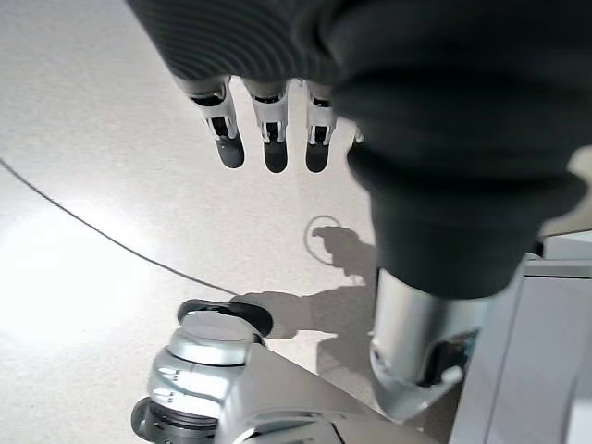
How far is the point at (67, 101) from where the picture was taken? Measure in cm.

Somewhere near 57.3 centimetres.

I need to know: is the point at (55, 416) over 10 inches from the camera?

yep

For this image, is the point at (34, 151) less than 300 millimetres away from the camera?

nope

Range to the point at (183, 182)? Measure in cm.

62.2 centimetres.

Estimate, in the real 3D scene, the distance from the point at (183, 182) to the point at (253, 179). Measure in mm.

My estimate is 156 millimetres.

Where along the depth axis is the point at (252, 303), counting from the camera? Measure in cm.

63.1 centimetres.

